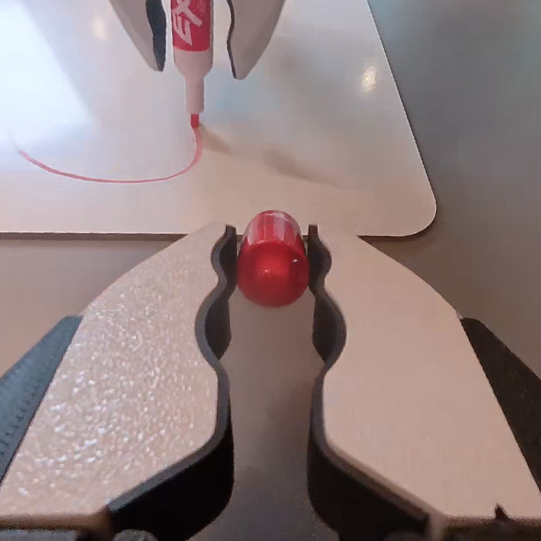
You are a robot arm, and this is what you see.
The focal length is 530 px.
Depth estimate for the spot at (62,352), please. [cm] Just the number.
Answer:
8.7
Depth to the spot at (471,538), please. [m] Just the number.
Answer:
0.062
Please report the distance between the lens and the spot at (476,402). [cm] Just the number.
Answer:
7.9
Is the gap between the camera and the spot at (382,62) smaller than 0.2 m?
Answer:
No.
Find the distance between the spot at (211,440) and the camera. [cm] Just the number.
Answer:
7.3
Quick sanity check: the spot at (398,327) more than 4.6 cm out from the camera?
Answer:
Yes.
